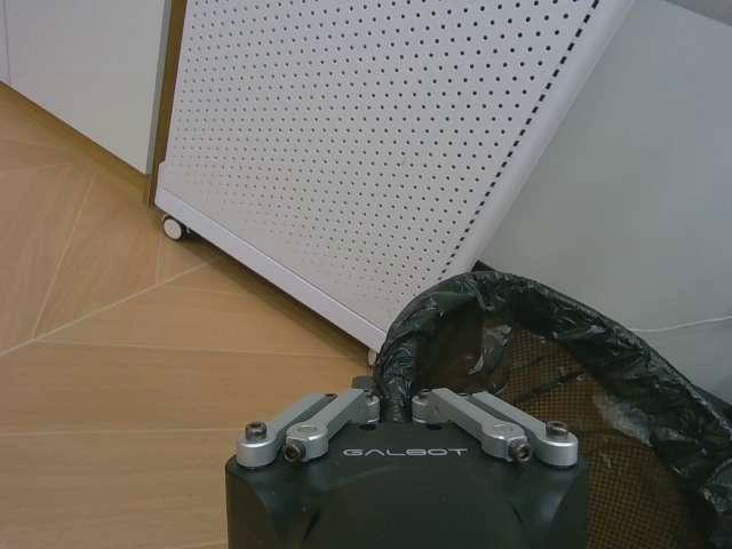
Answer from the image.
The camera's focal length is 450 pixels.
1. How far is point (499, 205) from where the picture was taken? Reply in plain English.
In this image, the depth of point (499, 205) is roughly 574 mm.
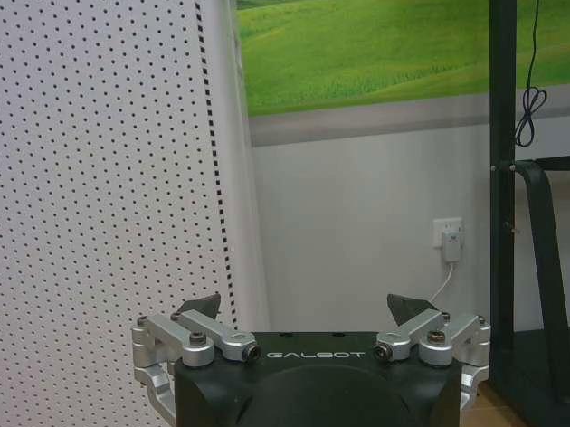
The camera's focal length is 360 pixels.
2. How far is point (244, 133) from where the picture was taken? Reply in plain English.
In this image, the depth of point (244, 133) is roughly 694 mm.
